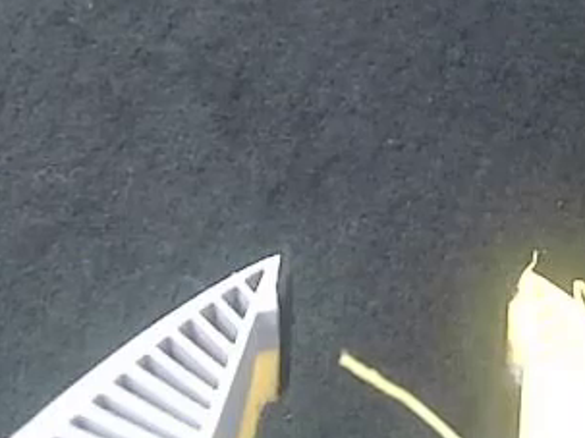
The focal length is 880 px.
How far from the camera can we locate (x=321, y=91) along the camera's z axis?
0.737 feet

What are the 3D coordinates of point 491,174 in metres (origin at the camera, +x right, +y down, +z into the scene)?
(0.048, -0.010, 0.209)

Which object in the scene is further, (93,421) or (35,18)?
(35,18)

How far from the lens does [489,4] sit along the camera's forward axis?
0.232 meters

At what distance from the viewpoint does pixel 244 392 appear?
112 mm

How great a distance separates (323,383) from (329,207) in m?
0.041

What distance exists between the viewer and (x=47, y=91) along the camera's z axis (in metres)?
0.232

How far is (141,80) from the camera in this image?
0.759ft

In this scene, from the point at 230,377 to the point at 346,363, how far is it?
0.088 m

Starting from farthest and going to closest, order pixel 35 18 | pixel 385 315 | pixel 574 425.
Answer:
pixel 35 18, pixel 385 315, pixel 574 425

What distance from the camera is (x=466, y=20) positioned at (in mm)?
231

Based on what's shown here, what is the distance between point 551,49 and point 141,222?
0.371 feet

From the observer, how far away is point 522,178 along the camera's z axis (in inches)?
8.19

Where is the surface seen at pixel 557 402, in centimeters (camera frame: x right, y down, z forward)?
(3.0, 2.1, 10.2)

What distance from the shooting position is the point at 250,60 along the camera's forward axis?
0.231 metres

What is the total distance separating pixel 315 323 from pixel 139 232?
4.7 centimetres

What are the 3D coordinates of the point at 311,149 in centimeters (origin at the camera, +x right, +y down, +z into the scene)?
(0.5, -1.7, 21.7)

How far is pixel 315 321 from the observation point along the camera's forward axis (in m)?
0.198

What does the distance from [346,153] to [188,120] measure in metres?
0.041

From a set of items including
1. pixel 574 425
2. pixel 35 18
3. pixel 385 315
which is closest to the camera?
pixel 574 425

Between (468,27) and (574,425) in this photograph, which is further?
(468,27)

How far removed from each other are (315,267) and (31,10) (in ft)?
0.365
